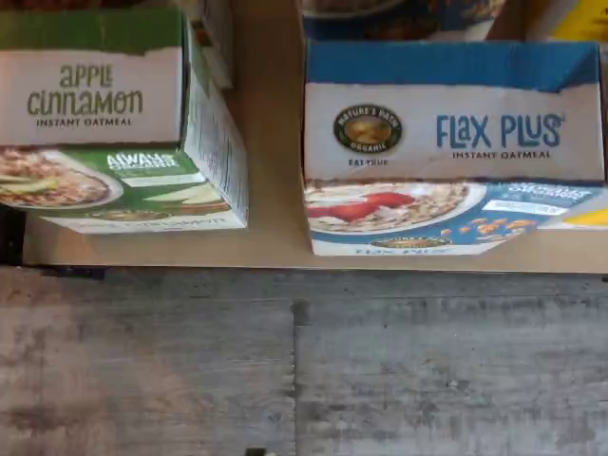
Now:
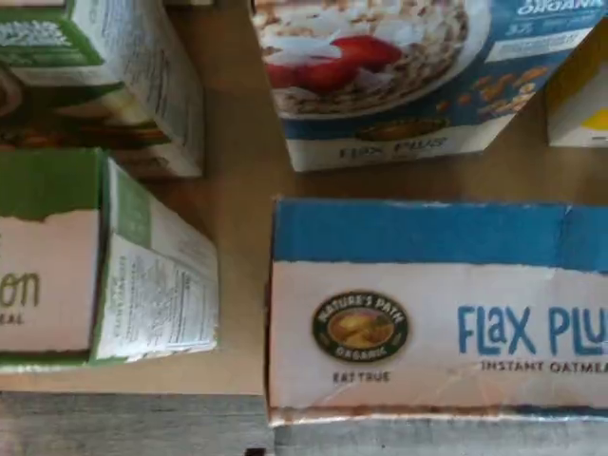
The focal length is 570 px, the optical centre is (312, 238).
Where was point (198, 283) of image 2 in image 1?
[236, 158]
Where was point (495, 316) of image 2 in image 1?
[463, 122]
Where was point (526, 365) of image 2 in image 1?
[484, 154]
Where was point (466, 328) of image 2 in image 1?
[442, 130]
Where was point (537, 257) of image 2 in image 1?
[493, 80]
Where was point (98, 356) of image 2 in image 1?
[184, 150]
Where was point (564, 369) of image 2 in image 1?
[511, 156]
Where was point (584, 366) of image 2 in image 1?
[525, 153]
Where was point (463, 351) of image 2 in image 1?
[439, 146]
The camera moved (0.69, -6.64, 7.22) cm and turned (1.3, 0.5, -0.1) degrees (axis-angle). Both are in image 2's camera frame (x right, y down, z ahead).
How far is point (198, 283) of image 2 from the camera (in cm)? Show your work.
In image 1: (236, 158)
Lens distortion: small
With the camera's turn undone = (236, 158) rotated by (-1.3, -0.5, 0.1) degrees = (231, 171)
Parallax in y = 171 − 283 = -112 px
Pixels from centre = 171 − 238 = -67 px
Depth = (focal length × move down − pixels from centre × move ahead) ÷ parallax = (570 × (-6.64) − (-67) × 7.22) ÷ (-112) = (-3784.8 − (-483.74)) ÷ (-112) = -3301.06 ÷ (-112) = 29.5 cm
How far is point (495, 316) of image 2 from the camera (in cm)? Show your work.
In image 1: (463, 122)
Lens distortion: small
With the camera's turn undone = (463, 122) rotated by (-1.3, -0.5, 0.1) degrees = (457, 136)
Parallax in y = 136 − 316 = -180 px
Pixels from centre = 136 − 238 = -102 px
Depth = (focal length × move down − pixels from centre × move ahead) ÷ parallax = (570 × (-6.64) − (-102) × 7.22) ÷ (-180) = (-3784.8 − (-736.44)) ÷ (-180) = -3048.36 ÷ (-180) = 16.9 cm
